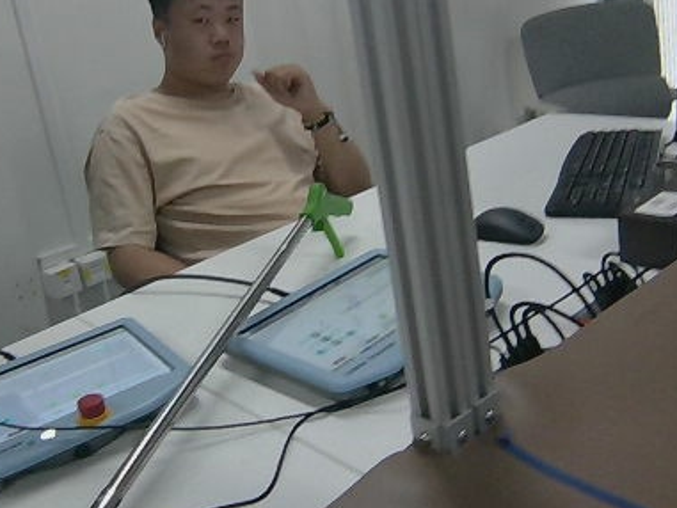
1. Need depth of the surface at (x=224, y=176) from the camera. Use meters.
1.549 m
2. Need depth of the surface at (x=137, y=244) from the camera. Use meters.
1.490 m
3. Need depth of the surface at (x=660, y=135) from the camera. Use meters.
1.309 m
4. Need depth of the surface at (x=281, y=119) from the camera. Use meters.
1.646 m
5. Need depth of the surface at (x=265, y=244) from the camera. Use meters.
1.252 m
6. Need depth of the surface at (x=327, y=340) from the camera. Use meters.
0.903 m
